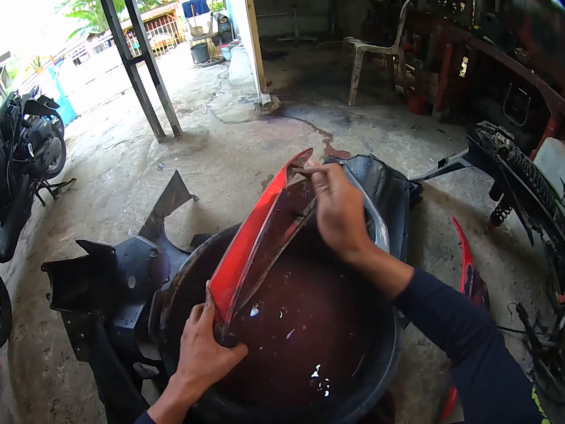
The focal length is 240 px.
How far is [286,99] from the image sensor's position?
59.87 inches

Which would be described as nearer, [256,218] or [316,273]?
[256,218]

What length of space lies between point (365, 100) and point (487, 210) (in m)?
1.108

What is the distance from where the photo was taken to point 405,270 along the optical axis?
0.277 metres

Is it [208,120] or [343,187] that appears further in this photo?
[208,120]

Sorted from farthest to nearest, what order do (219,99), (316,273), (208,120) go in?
(219,99), (208,120), (316,273)

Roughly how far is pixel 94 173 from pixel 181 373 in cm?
159.4

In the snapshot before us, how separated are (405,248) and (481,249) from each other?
408 mm

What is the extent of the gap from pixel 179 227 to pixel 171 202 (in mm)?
118

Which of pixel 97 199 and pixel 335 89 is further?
pixel 335 89

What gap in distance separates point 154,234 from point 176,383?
526 mm

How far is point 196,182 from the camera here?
3.399ft

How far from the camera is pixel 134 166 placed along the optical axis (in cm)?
123.2

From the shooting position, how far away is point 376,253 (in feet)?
0.965

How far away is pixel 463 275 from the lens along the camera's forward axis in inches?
23.42

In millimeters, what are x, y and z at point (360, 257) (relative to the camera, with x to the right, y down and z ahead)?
(101, 57, 297)

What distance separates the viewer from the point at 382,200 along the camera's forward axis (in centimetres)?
79.7

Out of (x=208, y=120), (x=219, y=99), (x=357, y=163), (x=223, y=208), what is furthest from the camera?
(x=219, y=99)

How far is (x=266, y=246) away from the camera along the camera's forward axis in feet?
1.537

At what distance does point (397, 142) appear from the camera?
117.9 cm

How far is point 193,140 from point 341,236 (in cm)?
119.6

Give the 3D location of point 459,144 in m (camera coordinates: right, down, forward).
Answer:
(1.089, -0.428, 1.142)

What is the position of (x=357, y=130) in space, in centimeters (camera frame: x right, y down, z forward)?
(42.0, -45.4, 125.2)
